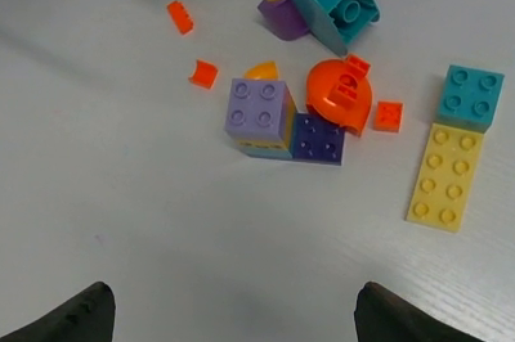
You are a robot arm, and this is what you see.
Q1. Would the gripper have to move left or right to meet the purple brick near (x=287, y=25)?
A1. Right for the purple brick near (x=287, y=25).

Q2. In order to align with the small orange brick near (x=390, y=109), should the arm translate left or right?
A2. Hmm, right.

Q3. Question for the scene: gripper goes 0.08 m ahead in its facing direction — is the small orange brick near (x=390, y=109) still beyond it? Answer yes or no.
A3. yes

